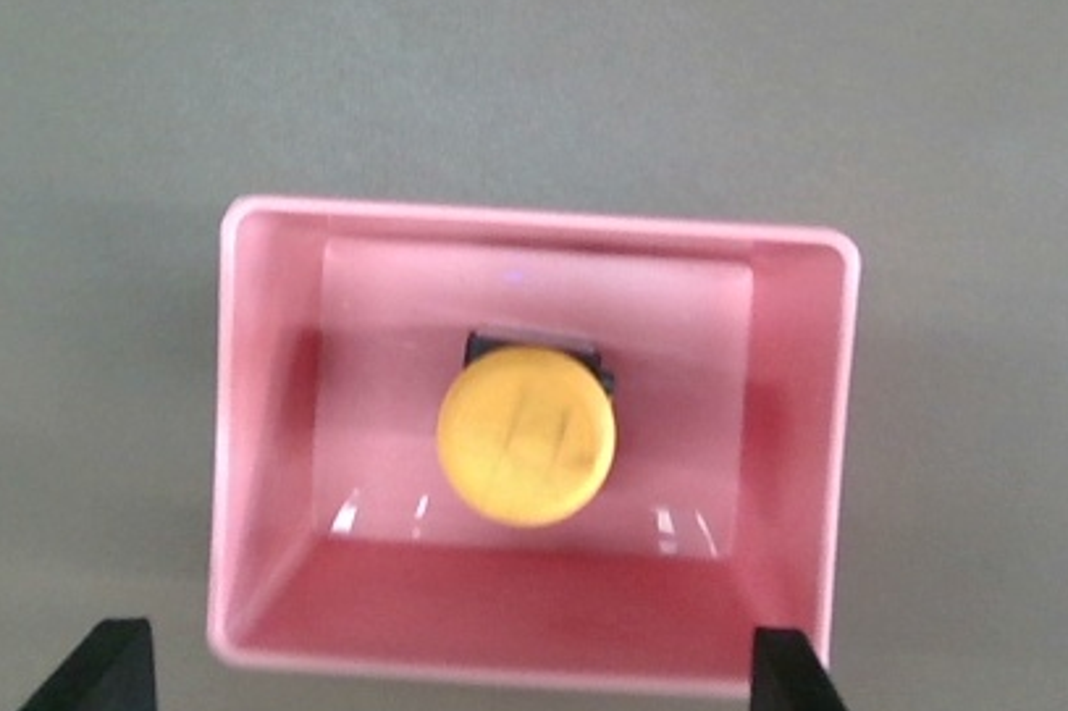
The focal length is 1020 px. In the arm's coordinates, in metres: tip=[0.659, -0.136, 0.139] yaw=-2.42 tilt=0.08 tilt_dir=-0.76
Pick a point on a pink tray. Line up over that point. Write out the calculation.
Pink tray: at (355, 565)
Going straight down, the gripper lands at: (492, 467)
Gap right in the image ≈ -0.039 m
Gap up in the image ≈ -0.024 m
Image right, in the arm's axes = (cos(yaw), sin(yaw)) = (cos(-2.42), sin(-2.42)) = (-0.751, -0.661)
Image up, in the arm's axes = (-sin(yaw), cos(yaw)) = (0.661, -0.751)
Move = gap right × image right + gap up × image up = -0.039 × (-0.751, -0.661) + (-0.024) × (0.661, -0.751) = (0.013, 0.044) m
Target = tip + move = (0.659, -0.136) + (0.013, 0.044) = (0.672, -0.092) m
Distance to move = √(0.013² + 0.044²) = 0.046 m
Lined up already (within 0.02 m)? 0.046 ≥ 0.02, so no
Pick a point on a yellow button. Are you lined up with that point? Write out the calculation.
Yellow button: at (526, 434)
Going straight down, the gripper lands at: (492, 467)
Gap right in the image ≈ 0.011 m
Gap up in the image ≈ 0.024 m
Image right, in the arm's axes = (cos(yaw), sin(yaw)) = (cos(-2.42), sin(-2.42)) = (-0.751, -0.661)
Image up, in the arm's axes = (-sin(yaw), cos(yaw)) = (0.661, -0.751)
Move = gap right × image right + gap up × image up = 0.011 × (-0.751, -0.661) + 0.024 × (0.661, -0.751) = (0.008, -0.025) m
Target = tip + move = (0.659, -0.136) + (0.008, -0.025) = (0.667, -0.161) m
Distance to move = √(0.008² + (-0.025)²) = 0.026 m
Lined up (within 0.02 m)? 0.026 ≥ 0.02, so no
